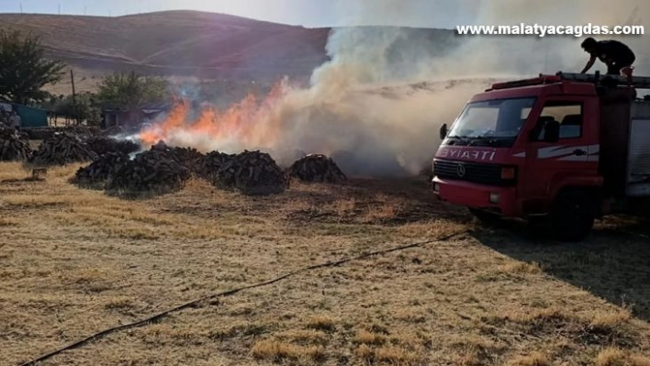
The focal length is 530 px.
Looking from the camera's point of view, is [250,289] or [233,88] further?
[233,88]

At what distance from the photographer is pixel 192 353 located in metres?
4.41

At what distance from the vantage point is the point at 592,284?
6359 millimetres

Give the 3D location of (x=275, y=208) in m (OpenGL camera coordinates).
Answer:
(-1.06, -0.56, -11.40)

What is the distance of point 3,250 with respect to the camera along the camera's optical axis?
748 cm

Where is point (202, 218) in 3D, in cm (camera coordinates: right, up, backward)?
(-240, -70, -1028)

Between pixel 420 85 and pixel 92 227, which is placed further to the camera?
pixel 420 85

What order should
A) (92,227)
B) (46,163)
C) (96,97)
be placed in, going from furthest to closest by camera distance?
(96,97) > (46,163) > (92,227)

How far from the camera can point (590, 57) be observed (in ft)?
33.7

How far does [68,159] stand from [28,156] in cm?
250

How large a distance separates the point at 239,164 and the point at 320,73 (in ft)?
34.9

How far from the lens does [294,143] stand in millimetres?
21328

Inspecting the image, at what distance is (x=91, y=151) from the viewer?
21469 millimetres

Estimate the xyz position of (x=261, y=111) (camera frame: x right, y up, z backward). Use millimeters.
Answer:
(-2812, 3156, -23172)

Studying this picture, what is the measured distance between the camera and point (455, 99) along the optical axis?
68.5 feet

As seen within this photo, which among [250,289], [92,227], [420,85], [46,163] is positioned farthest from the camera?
[420,85]

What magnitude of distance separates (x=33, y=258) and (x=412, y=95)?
56.3ft

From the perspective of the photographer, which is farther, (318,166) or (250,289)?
(318,166)

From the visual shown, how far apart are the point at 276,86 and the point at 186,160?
31.9 ft

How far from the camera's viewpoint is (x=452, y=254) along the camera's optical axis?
7695mm

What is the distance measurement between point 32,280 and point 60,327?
1.74 metres

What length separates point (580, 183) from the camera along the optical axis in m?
8.19

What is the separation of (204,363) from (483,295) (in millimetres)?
3214
